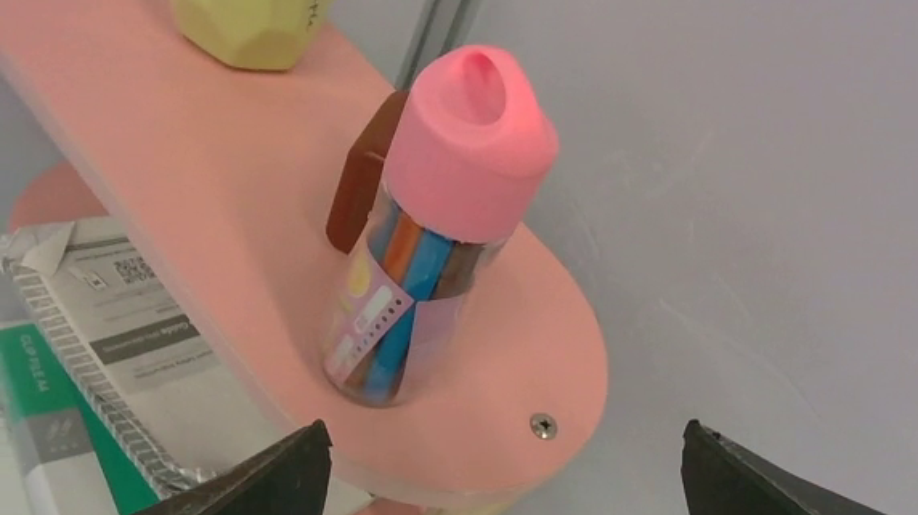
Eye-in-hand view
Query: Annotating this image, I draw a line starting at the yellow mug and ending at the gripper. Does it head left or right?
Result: Right
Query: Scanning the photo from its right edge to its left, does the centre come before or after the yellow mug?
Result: Before
